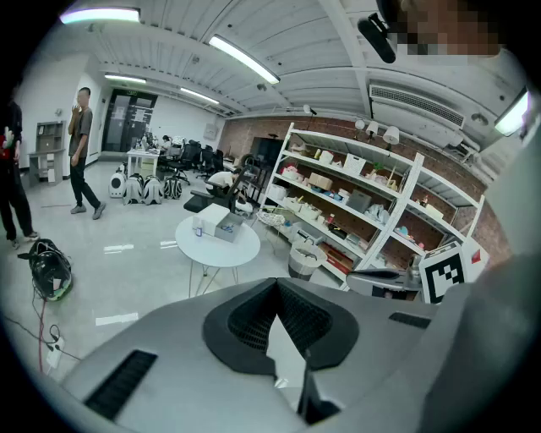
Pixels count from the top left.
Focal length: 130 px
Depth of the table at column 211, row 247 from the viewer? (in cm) about 59.2 cm
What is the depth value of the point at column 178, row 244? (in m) about 0.513 m
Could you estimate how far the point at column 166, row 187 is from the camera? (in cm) about 189.9 cm
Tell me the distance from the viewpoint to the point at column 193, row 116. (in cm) about 372.3 cm
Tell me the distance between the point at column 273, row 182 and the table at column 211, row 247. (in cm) about 199.2 cm
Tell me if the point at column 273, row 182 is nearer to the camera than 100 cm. no
